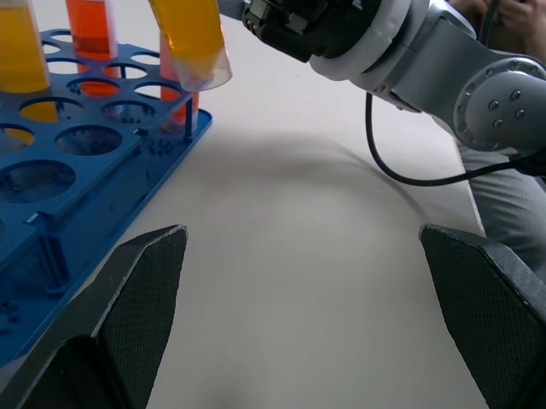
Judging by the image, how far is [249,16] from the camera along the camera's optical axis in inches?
6.41

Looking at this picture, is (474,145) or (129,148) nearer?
(129,148)

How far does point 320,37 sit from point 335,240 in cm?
11.2

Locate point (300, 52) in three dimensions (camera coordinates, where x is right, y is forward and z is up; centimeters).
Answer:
(1.4, 17.1, 8.0)

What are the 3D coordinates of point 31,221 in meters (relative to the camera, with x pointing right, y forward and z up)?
(-0.084, 0.115, -0.005)

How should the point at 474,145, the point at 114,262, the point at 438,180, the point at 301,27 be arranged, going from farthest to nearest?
1. the point at 438,180
2. the point at 474,145
3. the point at 301,27
4. the point at 114,262

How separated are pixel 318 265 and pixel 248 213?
2.15 inches

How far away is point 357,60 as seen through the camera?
0.173 m

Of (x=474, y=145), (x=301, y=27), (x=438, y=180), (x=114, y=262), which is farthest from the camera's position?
(x=438, y=180)

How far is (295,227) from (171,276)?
0.401 ft

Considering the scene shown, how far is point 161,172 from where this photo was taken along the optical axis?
0.715 ft

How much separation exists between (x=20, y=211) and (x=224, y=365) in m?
0.095

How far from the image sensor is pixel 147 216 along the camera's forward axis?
0.637ft

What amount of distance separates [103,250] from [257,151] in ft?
0.467

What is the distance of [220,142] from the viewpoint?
0.269 m

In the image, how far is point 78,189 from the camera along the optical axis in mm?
132

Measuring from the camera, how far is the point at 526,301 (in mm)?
61

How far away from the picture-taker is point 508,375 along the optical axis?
0.064 metres

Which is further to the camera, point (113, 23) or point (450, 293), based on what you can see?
point (113, 23)

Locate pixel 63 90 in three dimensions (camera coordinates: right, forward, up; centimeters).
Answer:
(-12.2, 19.2, 6.8)

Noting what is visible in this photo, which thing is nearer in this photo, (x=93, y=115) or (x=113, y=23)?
(x=93, y=115)

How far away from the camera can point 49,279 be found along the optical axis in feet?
0.443
